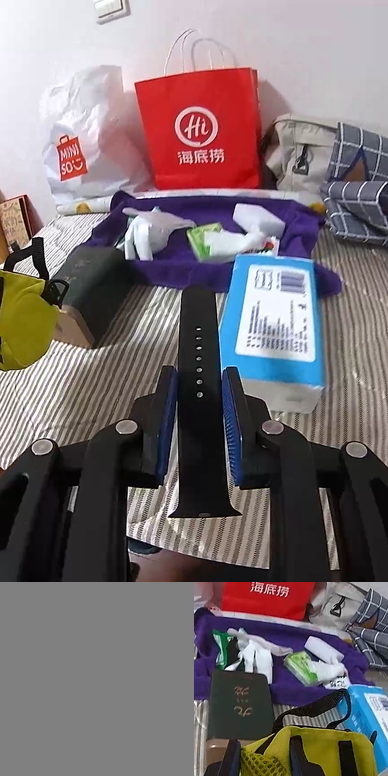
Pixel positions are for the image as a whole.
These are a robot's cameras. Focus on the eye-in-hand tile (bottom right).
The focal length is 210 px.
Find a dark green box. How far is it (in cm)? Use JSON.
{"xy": [240, 708], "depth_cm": 24.0}
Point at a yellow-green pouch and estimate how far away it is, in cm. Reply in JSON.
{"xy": [331, 763], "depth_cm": 13.1}
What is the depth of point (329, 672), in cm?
38.3
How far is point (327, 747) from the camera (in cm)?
13.6
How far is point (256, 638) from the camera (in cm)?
35.3
